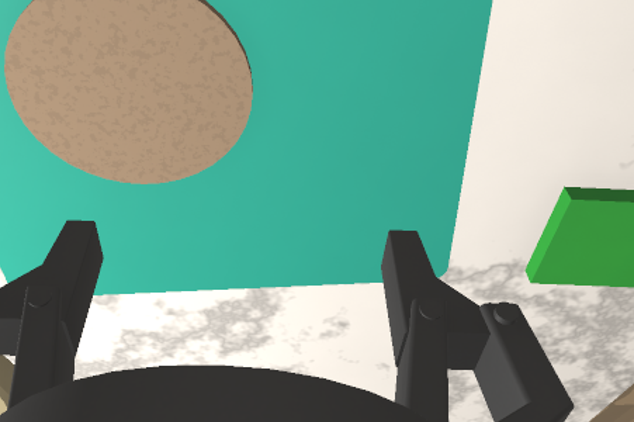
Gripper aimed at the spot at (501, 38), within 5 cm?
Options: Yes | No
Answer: No
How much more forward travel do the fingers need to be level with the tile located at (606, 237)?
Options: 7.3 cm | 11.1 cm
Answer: 11.1 cm
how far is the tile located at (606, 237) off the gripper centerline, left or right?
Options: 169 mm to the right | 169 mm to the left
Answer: 169 mm to the right
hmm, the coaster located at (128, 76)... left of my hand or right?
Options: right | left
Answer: left
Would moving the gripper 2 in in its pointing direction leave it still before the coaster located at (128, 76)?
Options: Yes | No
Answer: Yes
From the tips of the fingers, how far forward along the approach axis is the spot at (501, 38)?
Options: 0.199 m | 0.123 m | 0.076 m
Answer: 0.123 m
